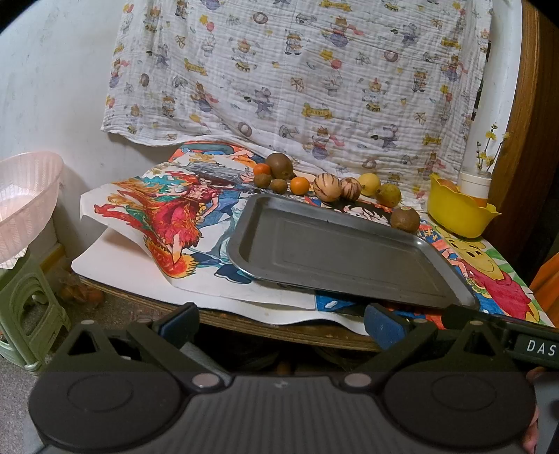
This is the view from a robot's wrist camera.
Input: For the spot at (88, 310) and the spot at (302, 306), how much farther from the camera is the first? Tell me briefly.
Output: The gap is 59.9 centimetres.
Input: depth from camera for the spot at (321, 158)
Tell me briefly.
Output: 59.0 centimetres, roughly.
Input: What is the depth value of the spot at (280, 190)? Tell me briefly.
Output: 44.1 centimetres.
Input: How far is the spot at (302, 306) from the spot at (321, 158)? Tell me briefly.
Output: roughly 46.5 centimetres
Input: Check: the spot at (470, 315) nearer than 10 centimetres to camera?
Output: Nope.
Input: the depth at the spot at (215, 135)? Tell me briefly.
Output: The camera is 56.4 centimetres from the spot at (215, 135).
